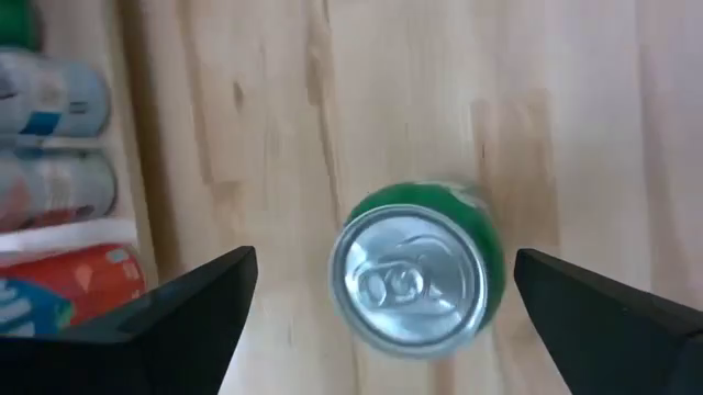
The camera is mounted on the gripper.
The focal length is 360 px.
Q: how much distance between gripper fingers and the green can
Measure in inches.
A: The straight-line distance between the gripper tips and the green can is 0.5 inches.
